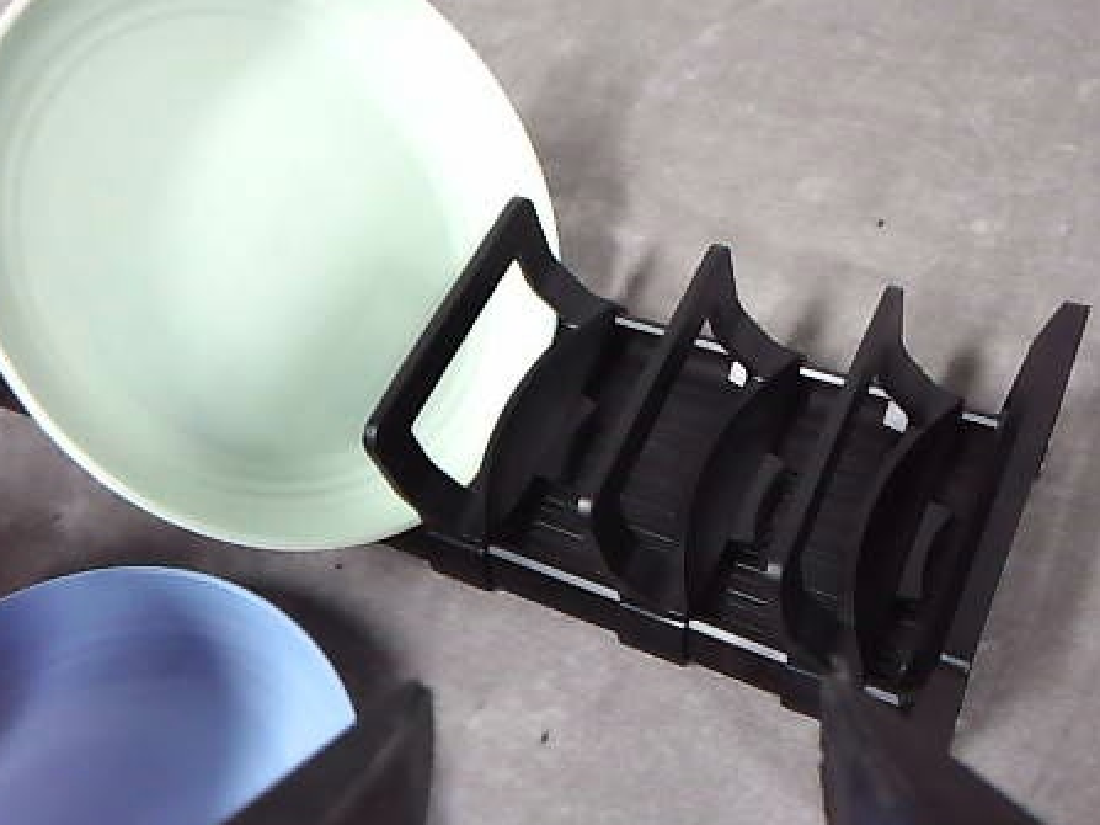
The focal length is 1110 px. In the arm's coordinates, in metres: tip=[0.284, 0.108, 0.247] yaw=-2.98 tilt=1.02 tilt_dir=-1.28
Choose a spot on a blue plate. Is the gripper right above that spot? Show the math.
Blue plate: at (116, 710)
Spot straight below the gripper: below the image
Error right in the image ≈ -0.215 m
Error up in the image ≈ 0.102 m
Image right, in the arm's axes = (cos(yaw), sin(yaw)) = (cos(-2.98), sin(-2.98)) = (-0.987, -0.161)
Image up, in the arm's axes = (-sin(yaw), cos(yaw)) = (0.161, -0.987)
Move = error right × image right + error up × image up = -0.215 × (-0.987, -0.161) + 0.102 × (0.161, -0.987) = (0.229, -0.066) m
New position = tip + move = (0.284, 0.108) + (0.229, -0.066) = (0.513, 0.042) m
Distance to move = √(0.229² + (-0.066)²) = 0.238 m
Lined up (within 0.02 m)? 0.238 ≥ 0.02, so no
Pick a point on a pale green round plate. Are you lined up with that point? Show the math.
Pale green round plate: at (237, 158)
Spot straight below the gripper: below the image
Error right in the image ≈ -0.151 m
Error up in the image ≈ 0.244 m
Image right, in the arm's axes = (cos(yaw), sin(yaw)) = (cos(-2.98), sin(-2.98)) = (-0.987, -0.161)
Image up, in the arm's axes = (-sin(yaw), cos(yaw)) = (0.161, -0.987)
Move = error right × image right + error up × image up = -0.151 × (-0.987, -0.161) + 0.244 × (0.161, -0.987) = (0.188, -0.217) m
New position = tip + move = (0.284, 0.108) + (0.188, -0.217) = (0.472, -0.109) m
Distance to move = √(0.188² + (-0.217)²) = 0.287 m
Lined up (within 0.02 m)? 0.287 ≥ 0.02, so no
